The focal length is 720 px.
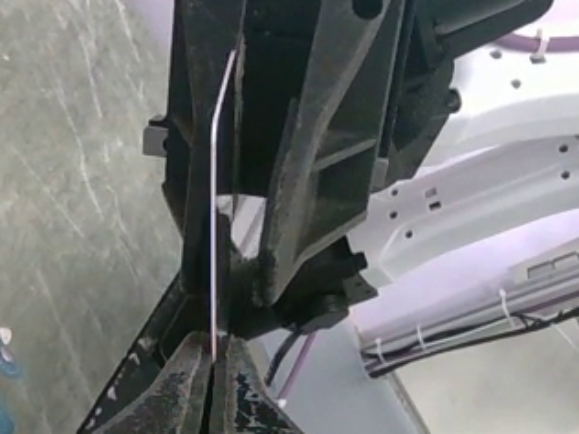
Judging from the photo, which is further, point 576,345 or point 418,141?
point 576,345

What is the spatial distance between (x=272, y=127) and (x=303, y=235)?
5.1cm

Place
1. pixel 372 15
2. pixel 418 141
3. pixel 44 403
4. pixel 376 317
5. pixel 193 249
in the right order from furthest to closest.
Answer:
pixel 376 317 → pixel 44 403 → pixel 418 141 → pixel 372 15 → pixel 193 249

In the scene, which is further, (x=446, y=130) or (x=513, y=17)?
(x=446, y=130)

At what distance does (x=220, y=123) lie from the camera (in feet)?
0.55

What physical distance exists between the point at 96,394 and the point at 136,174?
0.713 ft

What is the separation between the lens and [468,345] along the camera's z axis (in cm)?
86.1

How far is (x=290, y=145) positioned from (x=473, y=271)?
740 mm

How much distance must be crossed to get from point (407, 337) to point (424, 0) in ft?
2.13

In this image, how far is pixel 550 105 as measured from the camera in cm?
37.6

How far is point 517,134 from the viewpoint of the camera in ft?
1.28

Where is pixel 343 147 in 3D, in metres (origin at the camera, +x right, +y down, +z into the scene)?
(0.015, -0.019, 0.202)

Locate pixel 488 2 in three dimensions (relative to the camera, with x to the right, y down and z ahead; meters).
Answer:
(0.077, -0.083, 0.288)

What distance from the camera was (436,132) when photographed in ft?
1.17

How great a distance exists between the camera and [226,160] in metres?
0.17

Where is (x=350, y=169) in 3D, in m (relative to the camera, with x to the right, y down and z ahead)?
(0.018, -0.014, 0.215)

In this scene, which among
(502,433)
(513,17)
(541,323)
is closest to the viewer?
(513,17)

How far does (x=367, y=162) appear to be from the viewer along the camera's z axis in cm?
21.4

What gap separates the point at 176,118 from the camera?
21.9 centimetres

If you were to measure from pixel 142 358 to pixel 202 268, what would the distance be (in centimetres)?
36.8

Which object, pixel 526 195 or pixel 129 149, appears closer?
pixel 526 195

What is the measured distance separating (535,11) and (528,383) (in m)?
0.81

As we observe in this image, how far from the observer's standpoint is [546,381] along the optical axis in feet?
3.34
